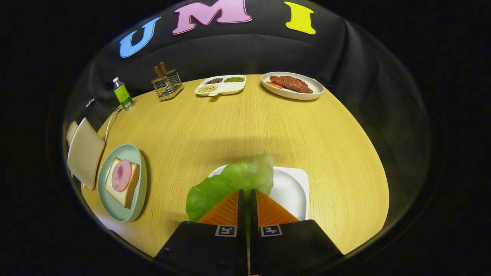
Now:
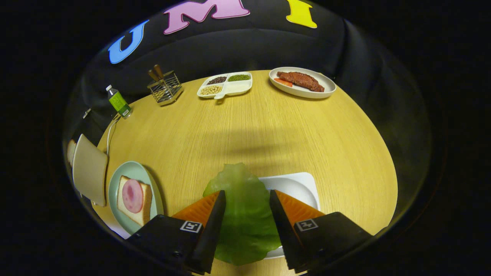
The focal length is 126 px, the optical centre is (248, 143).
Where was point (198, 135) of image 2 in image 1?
[189, 126]
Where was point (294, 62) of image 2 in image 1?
[289, 67]
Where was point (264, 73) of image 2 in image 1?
[257, 76]
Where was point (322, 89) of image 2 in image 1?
[310, 92]
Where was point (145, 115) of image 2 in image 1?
[145, 108]
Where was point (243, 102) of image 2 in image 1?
[234, 101]
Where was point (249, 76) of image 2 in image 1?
[243, 79]
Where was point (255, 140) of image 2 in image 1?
[238, 132]
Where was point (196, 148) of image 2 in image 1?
[186, 137]
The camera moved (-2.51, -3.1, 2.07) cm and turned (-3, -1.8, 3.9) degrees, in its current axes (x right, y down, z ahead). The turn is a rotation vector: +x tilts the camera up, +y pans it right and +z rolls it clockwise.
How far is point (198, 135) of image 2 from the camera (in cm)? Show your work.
In image 1: (189, 126)
Lens distortion: too large to triangulate
Estimated depth: about 24.4 cm
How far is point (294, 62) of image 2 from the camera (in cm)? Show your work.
In image 1: (289, 67)
Lens distortion: too large to triangulate
Estimated depth: about 44.9 cm
